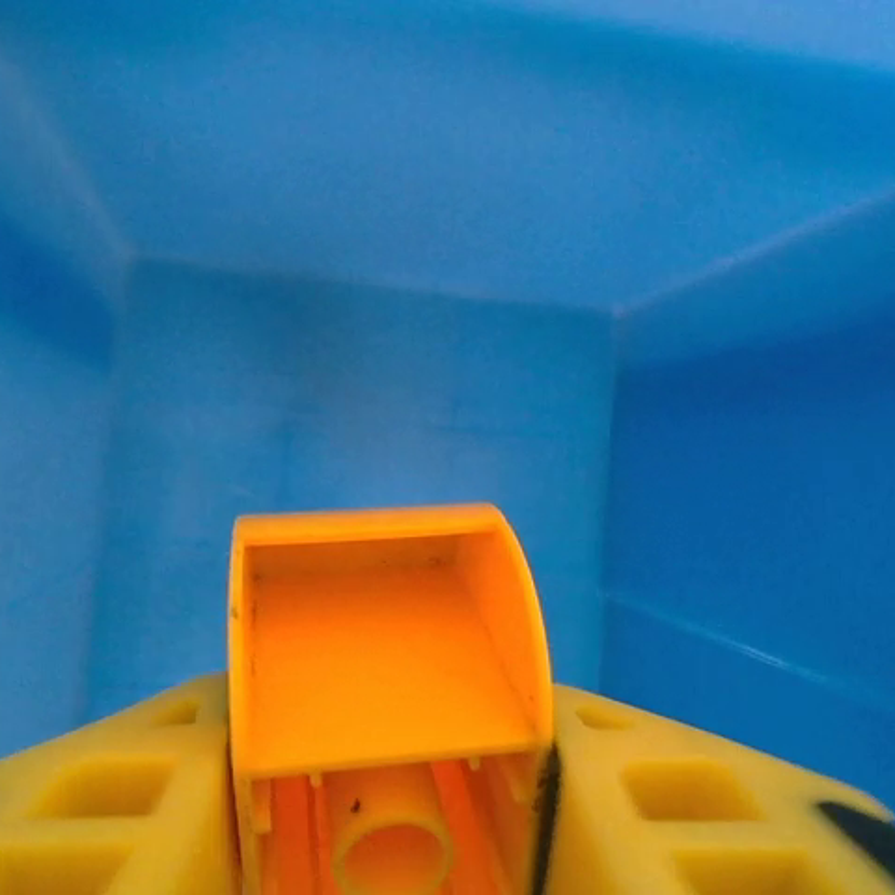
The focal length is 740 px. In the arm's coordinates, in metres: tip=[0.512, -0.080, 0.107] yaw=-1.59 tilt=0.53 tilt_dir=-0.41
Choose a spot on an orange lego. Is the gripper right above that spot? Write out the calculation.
Orange lego: at (386, 681)
Where the gripper would land: (389, 720)
Gap right in the picture: about -0.003 m
Gap up in the picture: about 0.009 m
Picture right, in the arm's axes = (cos(yaw), sin(yaw)) = (cos(-1.59), sin(-1.59)) = (-0.019, -1.000)
Picture up, in the arm's axes = (-sin(yaw), cos(yaw)) = (1.000, -0.019)
Move = gap right * picture right + gap up * picture up = -0.003 * (-0.019, -1.000) + 0.009 * (1.000, -0.019) = (0.009, 0.003) m
New position = tip + move = (0.512, -0.080) + (0.009, 0.003) = (0.521, -0.077) m
Length of the move = sqrt(0.009^2 + 0.003^2) = 0.009 m
Lined up (within 0.02 m)? 0.009 < 0.02, so yes
